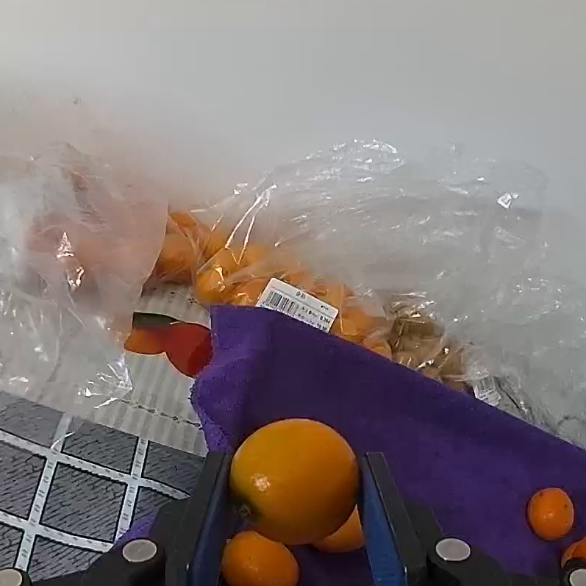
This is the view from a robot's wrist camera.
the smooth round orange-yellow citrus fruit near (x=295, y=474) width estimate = 3.2 cm
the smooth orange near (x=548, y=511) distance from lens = 27.8 cm
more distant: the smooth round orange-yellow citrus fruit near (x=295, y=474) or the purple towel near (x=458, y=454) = The purple towel
